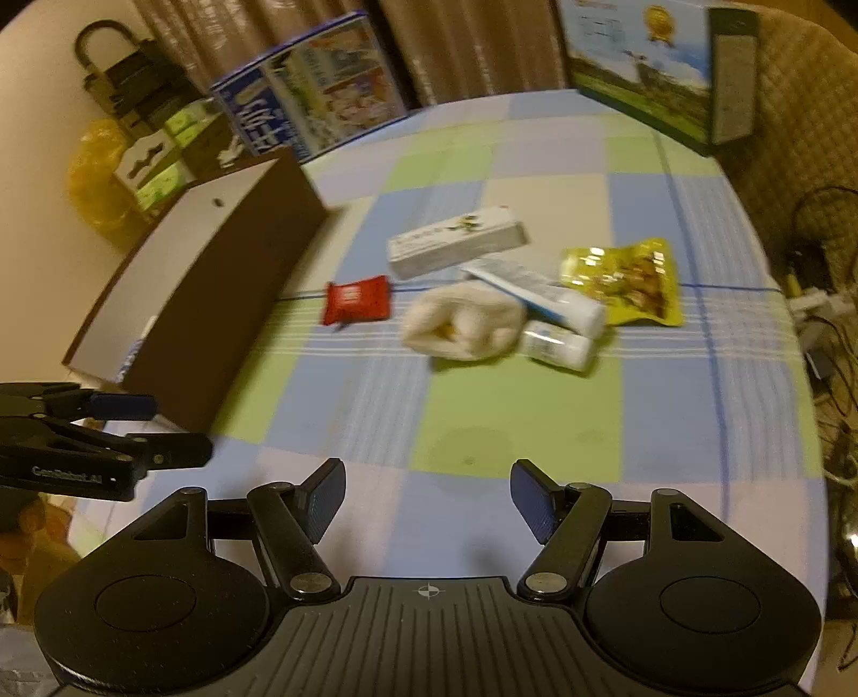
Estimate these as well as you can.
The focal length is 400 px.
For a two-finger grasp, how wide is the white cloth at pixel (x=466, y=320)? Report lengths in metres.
0.059
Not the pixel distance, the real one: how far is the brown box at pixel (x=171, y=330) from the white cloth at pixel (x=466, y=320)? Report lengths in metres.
0.261
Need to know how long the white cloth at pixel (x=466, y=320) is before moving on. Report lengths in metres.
0.091
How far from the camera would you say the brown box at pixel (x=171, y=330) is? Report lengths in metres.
0.308
